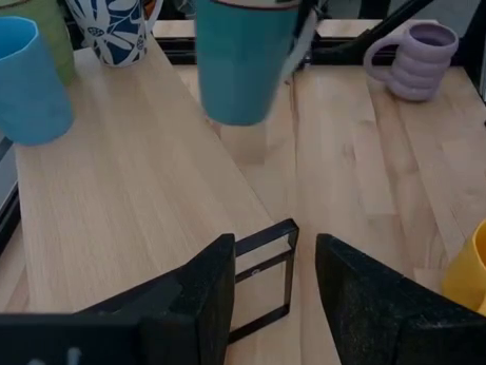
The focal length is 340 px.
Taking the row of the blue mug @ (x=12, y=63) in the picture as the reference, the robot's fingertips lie below it.
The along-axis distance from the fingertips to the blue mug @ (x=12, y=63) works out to 8.3 inches.
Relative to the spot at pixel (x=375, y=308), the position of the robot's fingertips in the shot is higher.
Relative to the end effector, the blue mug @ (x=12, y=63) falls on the left.
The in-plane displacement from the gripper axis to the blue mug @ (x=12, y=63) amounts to 8.4 inches to the left and 2.4 inches up.
